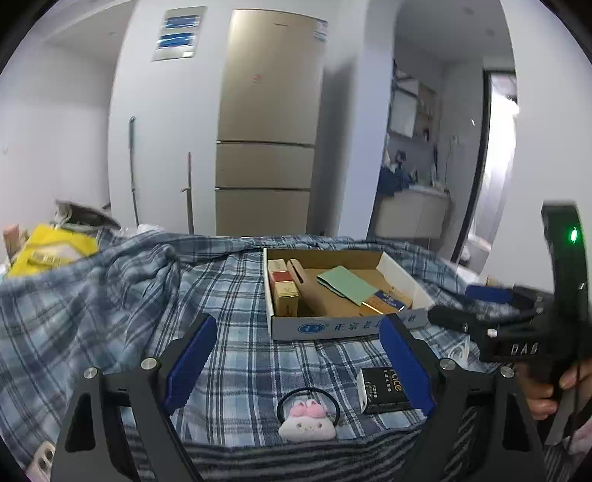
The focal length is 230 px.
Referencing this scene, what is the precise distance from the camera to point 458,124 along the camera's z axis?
1.58m

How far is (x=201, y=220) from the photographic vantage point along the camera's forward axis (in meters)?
1.61

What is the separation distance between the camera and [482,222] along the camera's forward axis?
2.17m

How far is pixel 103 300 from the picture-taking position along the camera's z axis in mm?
242

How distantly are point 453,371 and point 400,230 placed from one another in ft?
5.81

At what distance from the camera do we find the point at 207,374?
201 millimetres

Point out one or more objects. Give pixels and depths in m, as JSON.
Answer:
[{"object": "black tissue pack", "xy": [382, 388], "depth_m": 0.182}, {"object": "pink-and-white plush charm", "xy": [308, 419], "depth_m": 0.149}, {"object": "plaid cloth", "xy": [109, 299], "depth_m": 0.257}]

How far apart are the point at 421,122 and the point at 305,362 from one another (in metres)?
2.28

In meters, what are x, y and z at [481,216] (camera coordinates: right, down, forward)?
(2.263, -0.327, 2.170)

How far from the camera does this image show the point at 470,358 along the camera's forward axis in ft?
0.76

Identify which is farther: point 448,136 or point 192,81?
point 448,136

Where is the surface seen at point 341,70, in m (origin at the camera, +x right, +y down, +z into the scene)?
(0.318, -1.225, 1.314)

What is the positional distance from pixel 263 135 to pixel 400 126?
132.8cm

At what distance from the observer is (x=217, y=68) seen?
4.063ft

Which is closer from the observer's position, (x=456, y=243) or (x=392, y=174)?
(x=392, y=174)

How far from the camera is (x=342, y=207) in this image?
1.45 m

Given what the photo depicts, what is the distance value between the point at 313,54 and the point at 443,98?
162.3cm

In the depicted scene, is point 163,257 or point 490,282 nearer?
point 163,257
